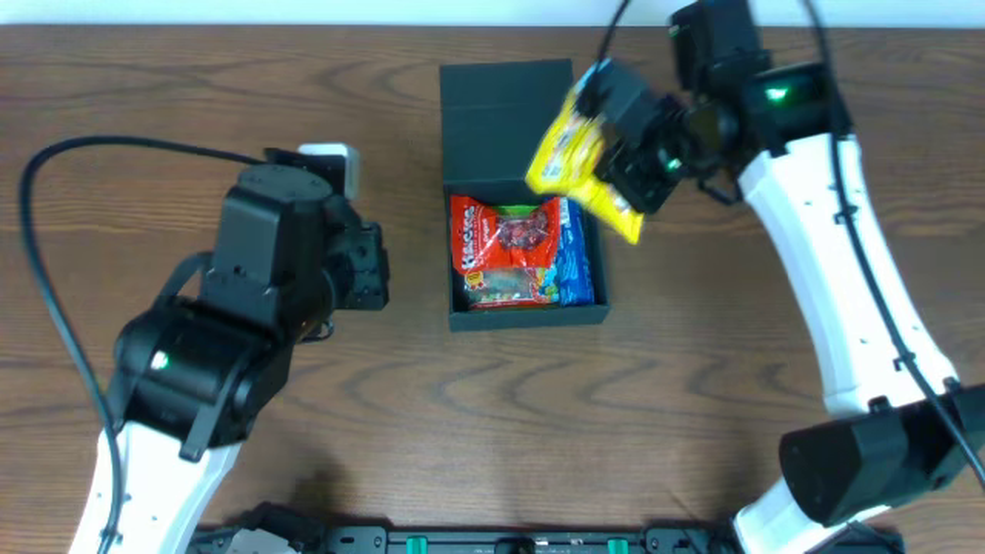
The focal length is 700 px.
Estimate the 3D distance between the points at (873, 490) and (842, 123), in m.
0.235
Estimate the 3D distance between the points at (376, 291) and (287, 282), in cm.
11.0
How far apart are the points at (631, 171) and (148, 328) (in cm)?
41.1
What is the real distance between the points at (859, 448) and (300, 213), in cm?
35.7
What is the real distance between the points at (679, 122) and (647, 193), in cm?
7.0
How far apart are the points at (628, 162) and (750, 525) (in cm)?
35.5
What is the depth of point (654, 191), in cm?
63.6
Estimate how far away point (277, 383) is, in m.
0.437
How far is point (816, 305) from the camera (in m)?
0.459
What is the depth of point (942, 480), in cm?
46.5
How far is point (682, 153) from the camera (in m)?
0.594
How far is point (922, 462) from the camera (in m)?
0.459
